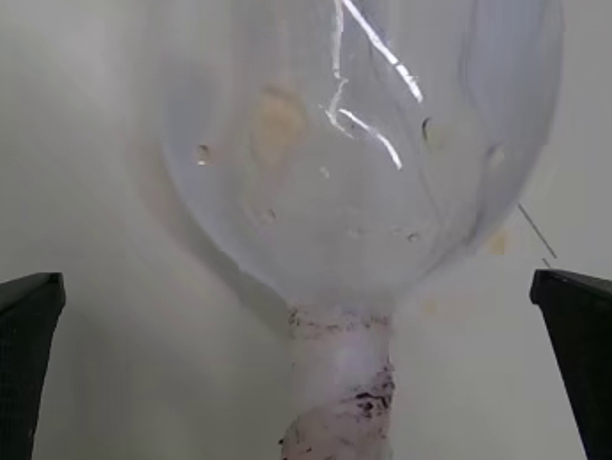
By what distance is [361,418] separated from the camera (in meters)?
0.100

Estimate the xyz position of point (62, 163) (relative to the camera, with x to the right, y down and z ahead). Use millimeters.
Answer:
(-46, -13, 129)

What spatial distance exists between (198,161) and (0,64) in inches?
1.63

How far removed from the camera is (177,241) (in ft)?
0.460

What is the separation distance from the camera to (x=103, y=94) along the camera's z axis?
0.137 metres

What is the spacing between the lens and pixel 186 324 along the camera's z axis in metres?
0.136

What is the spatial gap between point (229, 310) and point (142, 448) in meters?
0.034

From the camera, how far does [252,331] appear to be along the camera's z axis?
0.477ft

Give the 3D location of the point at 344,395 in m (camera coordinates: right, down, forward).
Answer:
(0.005, 0.023, 0.100)

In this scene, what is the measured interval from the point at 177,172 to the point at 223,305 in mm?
29

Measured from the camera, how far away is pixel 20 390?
8.1 cm

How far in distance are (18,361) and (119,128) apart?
0.068 m

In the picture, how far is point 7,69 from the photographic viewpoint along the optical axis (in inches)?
4.98

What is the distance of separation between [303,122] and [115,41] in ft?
0.146

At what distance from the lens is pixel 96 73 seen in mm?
137

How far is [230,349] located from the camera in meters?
0.141

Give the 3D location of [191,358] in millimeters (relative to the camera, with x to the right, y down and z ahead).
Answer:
(-22, 25, 135)

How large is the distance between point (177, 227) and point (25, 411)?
6.3 cm
